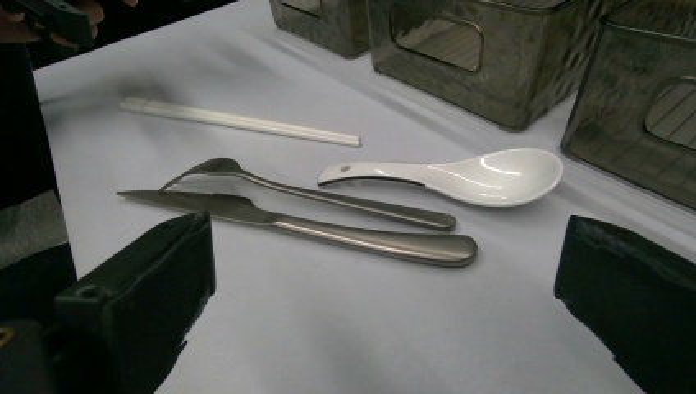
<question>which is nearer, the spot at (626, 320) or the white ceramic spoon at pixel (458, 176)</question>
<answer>Looks like the spot at (626, 320).</answer>
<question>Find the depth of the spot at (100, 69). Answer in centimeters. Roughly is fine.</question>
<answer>Estimated at 42 centimeters.</answer>
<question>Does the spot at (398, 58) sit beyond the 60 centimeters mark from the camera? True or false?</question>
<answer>False</answer>
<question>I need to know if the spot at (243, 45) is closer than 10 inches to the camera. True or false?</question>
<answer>False</answer>
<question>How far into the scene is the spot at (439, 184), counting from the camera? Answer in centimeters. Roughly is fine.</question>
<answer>The camera is 20 centimeters from the spot at (439, 184).</answer>
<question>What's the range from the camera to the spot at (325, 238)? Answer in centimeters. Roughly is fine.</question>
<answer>Maybe 19 centimeters.</answer>
